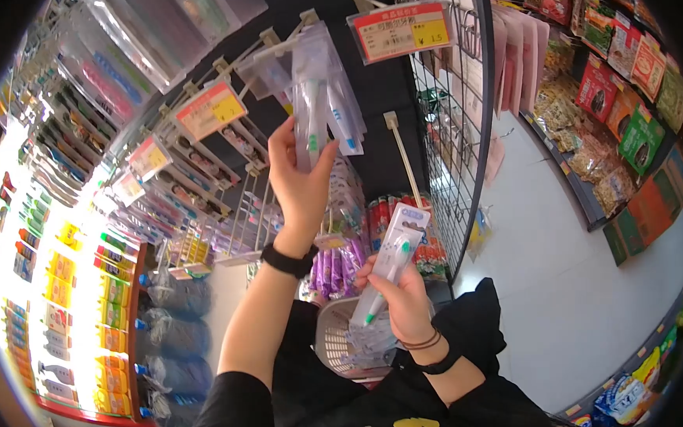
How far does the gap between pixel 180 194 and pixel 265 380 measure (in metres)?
0.335

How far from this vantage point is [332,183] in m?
0.515

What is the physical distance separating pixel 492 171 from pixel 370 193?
549 millimetres

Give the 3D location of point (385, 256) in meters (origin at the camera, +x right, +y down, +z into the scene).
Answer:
(0.054, 0.052, 0.288)

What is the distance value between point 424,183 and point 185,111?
2.517 feet

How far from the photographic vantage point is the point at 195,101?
0.171 m

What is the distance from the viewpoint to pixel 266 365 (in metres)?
0.259

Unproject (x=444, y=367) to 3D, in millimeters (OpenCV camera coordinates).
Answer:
(146, 220, 268)

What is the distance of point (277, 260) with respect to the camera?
27.9cm

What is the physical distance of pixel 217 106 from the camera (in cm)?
17.9

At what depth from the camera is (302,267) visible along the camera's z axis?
30.3 centimetres

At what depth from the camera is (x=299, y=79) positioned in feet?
0.750

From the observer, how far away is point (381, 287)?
27.8 centimetres

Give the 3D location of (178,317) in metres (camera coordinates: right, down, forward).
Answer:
(-0.903, 0.572, 1.014)

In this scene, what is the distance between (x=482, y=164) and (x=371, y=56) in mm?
213

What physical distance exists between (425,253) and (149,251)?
1704 millimetres

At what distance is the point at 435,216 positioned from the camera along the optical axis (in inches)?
30.30
